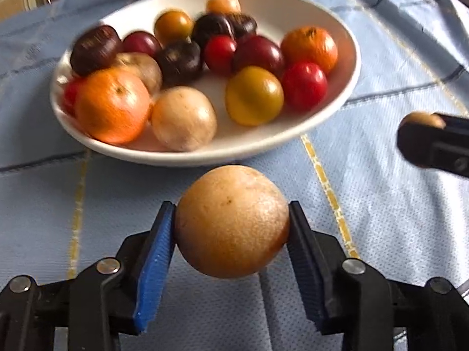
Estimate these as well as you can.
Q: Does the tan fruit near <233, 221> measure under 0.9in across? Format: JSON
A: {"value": false}
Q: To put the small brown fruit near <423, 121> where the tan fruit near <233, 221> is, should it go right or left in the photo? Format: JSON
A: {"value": "left"}
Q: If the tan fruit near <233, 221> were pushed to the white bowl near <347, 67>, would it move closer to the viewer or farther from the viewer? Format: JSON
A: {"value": "farther"}
